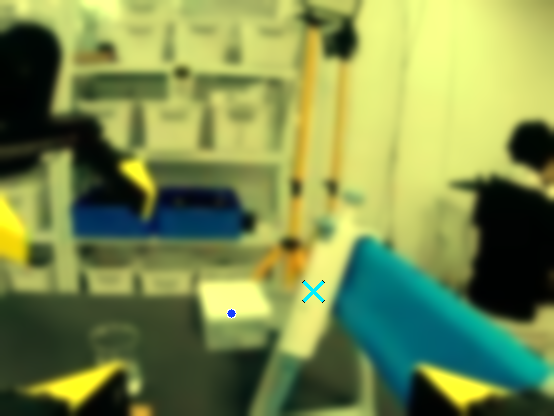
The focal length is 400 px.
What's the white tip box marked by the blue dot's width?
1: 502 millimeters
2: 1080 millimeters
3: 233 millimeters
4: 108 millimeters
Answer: 4
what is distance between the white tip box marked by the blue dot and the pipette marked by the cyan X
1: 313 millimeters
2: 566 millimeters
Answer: 1
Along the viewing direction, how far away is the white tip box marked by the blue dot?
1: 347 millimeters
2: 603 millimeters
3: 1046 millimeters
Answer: 2
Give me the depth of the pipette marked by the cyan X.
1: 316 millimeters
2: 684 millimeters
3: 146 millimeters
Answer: 1
